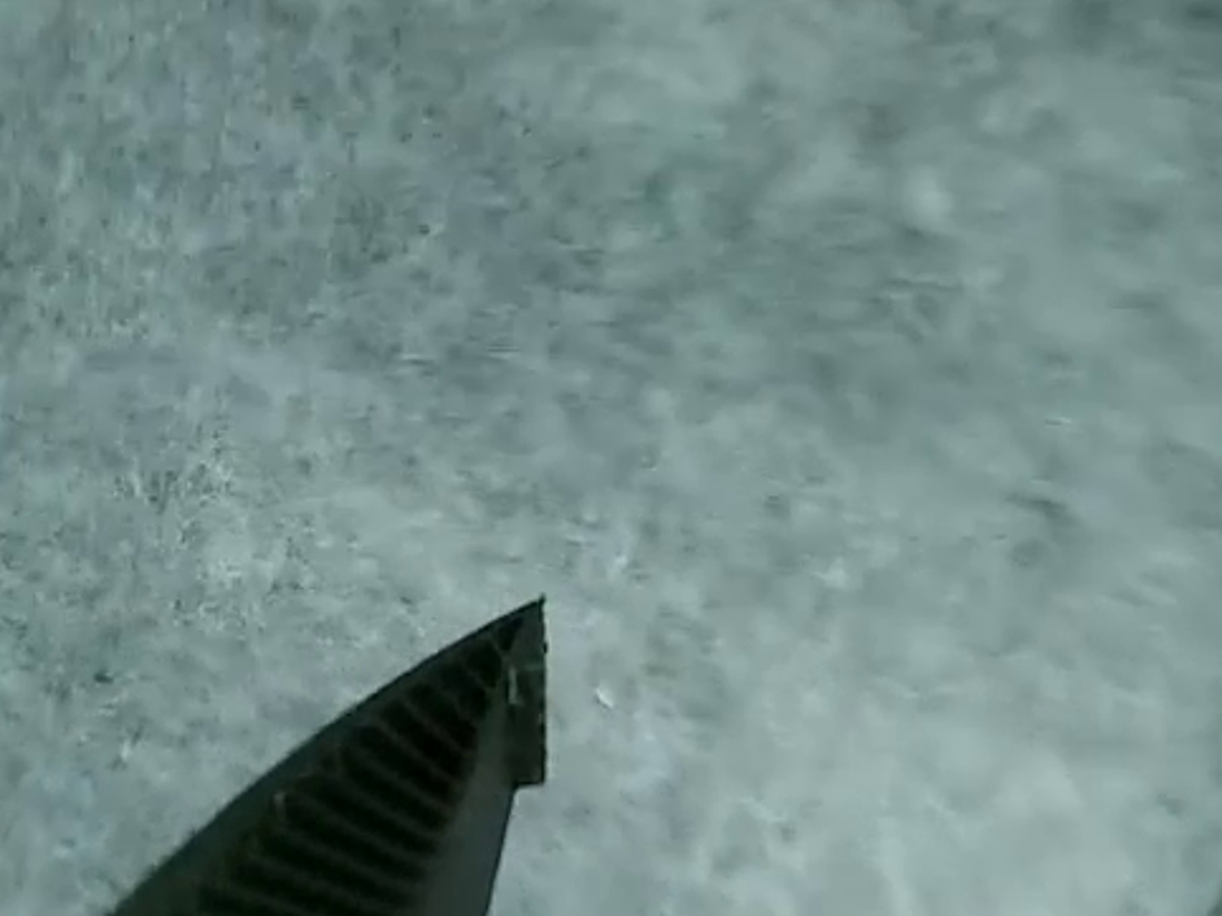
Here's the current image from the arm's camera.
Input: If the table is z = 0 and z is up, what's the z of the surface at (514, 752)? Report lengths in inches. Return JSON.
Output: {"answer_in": 1.8}
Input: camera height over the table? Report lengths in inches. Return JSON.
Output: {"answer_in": 6.4}
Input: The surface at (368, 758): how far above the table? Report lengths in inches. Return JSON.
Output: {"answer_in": 2.5}
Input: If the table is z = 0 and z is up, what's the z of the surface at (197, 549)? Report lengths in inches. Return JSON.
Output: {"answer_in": 0.0}
